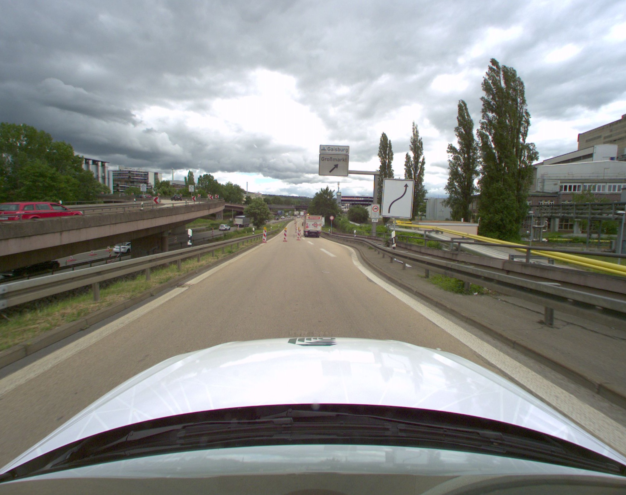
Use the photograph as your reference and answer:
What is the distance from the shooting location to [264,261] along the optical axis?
1335 centimetres

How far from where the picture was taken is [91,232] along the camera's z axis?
1499 cm

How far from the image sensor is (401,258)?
31.4ft

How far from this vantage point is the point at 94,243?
66.4 feet

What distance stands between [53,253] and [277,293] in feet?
59.0

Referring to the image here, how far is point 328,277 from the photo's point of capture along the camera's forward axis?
925 centimetres

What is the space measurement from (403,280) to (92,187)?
76208mm

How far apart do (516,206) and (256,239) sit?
161 feet

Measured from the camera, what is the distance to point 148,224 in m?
19.8

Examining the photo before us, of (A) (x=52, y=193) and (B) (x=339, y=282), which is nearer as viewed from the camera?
(B) (x=339, y=282)

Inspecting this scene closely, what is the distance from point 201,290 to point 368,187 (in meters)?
8.00

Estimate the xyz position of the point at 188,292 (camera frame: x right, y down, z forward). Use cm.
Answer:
(-297, 105, 694)

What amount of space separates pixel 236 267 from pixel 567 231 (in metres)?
98.7

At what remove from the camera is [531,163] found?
5619 cm

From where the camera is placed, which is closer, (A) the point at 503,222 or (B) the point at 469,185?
(A) the point at 503,222

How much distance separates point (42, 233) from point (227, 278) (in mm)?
9967

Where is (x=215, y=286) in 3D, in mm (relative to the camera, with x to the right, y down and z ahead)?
(-2586, 989, 7687)

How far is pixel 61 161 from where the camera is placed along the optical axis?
66.0 m

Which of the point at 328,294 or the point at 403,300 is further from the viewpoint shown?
the point at 328,294

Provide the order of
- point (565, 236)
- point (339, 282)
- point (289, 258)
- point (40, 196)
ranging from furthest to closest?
point (565, 236) > point (40, 196) > point (289, 258) > point (339, 282)

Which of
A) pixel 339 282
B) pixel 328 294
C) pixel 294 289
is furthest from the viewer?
pixel 339 282

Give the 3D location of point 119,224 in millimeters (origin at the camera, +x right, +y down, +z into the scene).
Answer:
(-11493, -1365, 16976)

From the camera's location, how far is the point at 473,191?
2643 inches
